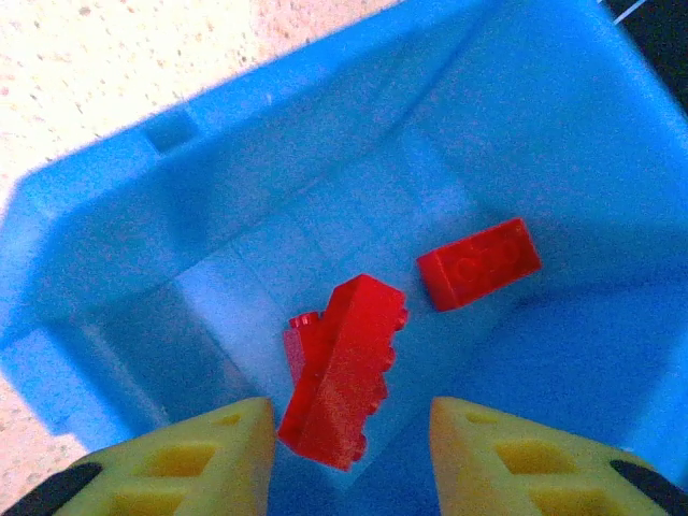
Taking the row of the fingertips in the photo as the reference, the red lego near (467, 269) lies above it.
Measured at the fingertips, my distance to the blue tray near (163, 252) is 10 cm.
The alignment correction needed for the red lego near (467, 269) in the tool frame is 6 cm right and 3 cm down.
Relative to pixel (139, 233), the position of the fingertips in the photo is lower.
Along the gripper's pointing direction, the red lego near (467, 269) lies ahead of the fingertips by 13 cm.
